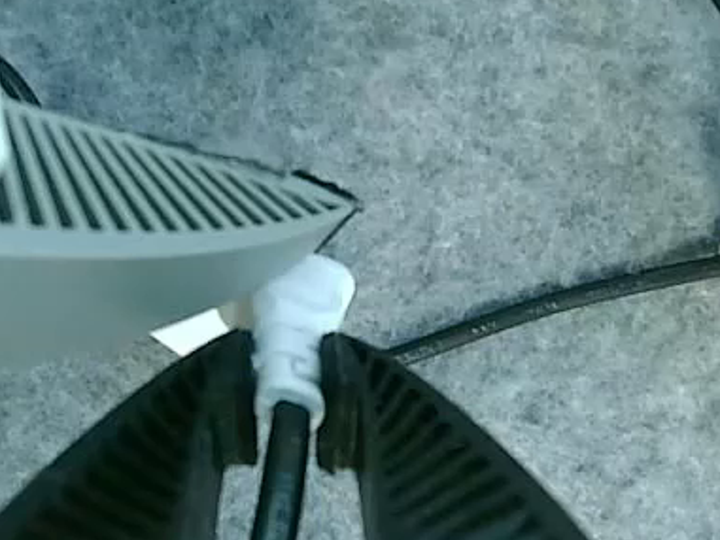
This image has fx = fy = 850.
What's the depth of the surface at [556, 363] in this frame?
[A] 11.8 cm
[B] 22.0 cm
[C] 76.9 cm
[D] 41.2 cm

B

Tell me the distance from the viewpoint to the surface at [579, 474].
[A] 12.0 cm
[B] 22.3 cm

B

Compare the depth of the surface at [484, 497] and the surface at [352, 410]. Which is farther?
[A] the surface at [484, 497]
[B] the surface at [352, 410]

B

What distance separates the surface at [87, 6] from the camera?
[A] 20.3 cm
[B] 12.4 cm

A

